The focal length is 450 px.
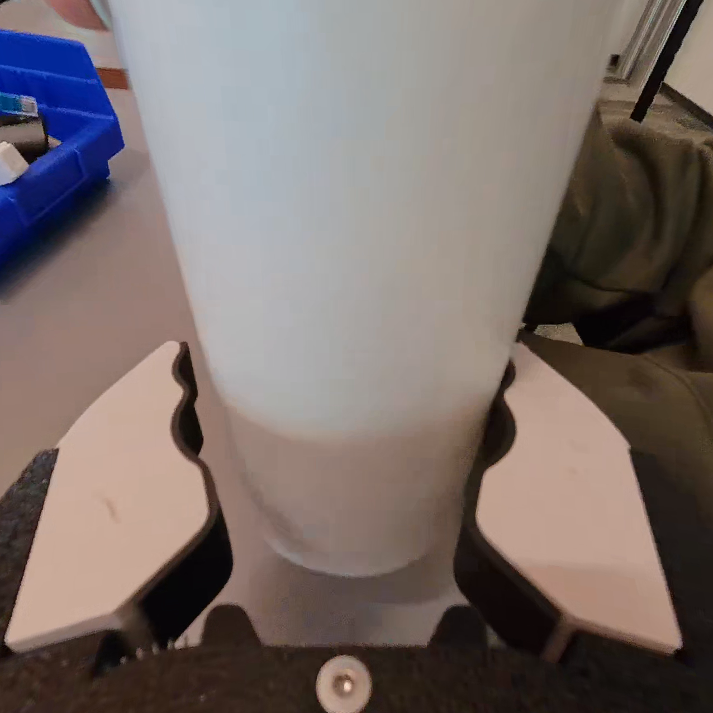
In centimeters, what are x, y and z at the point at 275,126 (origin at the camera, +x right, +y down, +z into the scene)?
(-1.0, -2.7, 5.5)

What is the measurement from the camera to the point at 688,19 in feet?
2.441

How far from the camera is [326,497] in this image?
10.5 cm

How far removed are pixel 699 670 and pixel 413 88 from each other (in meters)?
0.077

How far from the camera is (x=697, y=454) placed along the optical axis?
0.586ft

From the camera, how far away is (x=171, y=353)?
4.46 inches

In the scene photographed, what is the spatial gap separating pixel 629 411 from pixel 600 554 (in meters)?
0.162

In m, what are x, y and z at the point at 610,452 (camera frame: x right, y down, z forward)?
(0.048, 0.019, 0.085)

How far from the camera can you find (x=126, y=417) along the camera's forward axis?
91 millimetres

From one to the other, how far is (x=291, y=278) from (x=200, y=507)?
0.040 meters

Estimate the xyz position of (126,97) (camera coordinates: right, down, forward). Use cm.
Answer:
(-28.3, -31.3, 56.1)

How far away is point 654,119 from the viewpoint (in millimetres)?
2883

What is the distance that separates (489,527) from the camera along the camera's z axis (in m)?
0.070

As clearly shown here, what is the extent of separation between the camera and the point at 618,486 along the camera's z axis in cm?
7.8

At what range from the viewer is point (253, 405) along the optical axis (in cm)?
9.3
